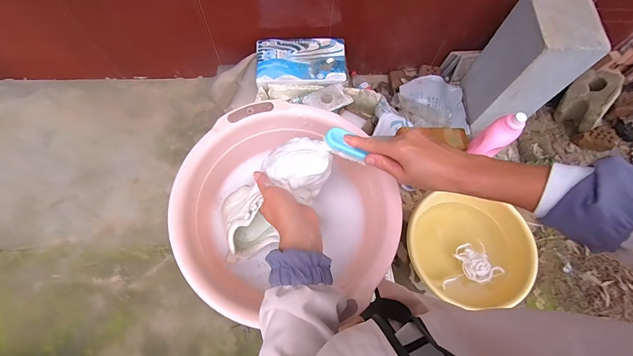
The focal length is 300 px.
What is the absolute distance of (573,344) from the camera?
0.21 meters

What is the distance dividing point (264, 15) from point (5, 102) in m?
1.46

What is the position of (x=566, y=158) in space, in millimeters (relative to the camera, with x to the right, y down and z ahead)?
(1322, -101, 1645)

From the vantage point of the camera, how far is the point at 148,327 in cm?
120.1

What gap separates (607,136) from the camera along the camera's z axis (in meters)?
1.60

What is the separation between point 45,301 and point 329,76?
1528mm

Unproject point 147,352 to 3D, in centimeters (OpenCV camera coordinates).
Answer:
(-67.4, 69.6, 114.6)

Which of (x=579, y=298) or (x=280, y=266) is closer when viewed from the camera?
(x=280, y=266)

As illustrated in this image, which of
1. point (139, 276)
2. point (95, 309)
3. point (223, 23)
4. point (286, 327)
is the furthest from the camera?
point (223, 23)

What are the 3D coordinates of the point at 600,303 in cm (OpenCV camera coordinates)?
(124.6, 55.2, 135.7)

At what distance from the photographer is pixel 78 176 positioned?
4.612 ft

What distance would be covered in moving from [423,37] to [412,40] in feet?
0.17

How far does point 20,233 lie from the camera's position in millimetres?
1275

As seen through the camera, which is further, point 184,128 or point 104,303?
point 184,128

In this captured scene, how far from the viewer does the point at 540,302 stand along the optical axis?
4.495 feet

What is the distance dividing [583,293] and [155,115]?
2.25 meters

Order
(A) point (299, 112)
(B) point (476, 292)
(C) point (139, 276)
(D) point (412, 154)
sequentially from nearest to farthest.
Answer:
(D) point (412, 154) < (A) point (299, 112) < (B) point (476, 292) < (C) point (139, 276)

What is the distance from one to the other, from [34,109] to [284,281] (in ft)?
6.27

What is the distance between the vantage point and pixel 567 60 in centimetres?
117.9

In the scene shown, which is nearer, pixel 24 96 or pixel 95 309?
pixel 95 309

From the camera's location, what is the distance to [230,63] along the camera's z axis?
158.0cm

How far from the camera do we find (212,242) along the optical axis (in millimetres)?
523

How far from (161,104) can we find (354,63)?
1093mm
